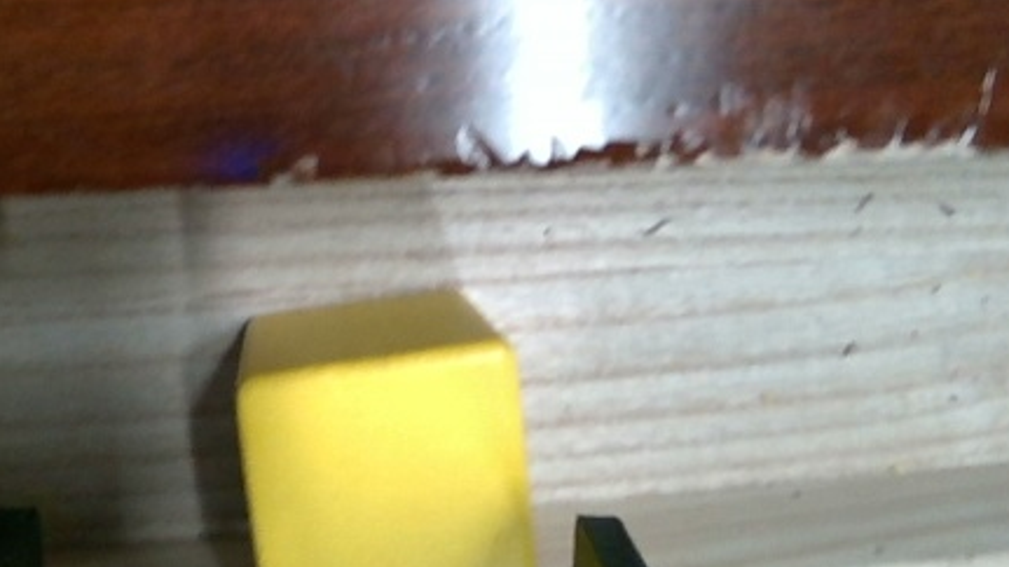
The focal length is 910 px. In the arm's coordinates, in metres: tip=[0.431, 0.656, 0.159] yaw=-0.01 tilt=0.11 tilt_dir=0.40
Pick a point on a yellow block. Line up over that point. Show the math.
Yellow block: at (382, 439)
Going straight down, the gripper lands at: (316, 537)
Gap right in the picture ≈ 0.012 m
Gap up in the picture ≈ 0.020 m
Picture right, in the arm's axes = (cos(yaw), sin(yaw)) = (cos(-0.01), sin(-0.01)) = (1.000, -0.010)
Picture up, in the arm's axes = (-sin(yaw), cos(yaw)) = (0.010, 1.000)
Move = gap right × picture right + gap up × picture up = 0.012 × (1.000, -0.010) + 0.020 × (0.010, 1.000) = (0.012, 0.020) m
Target = tip + move = (0.431, 0.656) + (0.012, 0.020) = (0.443, 0.676) m
Length of the move = √(0.012² + 0.020²) = 0.023 m
Lined up before moving (within 0.02 m)? 0.023 ≥ 0.02, so no
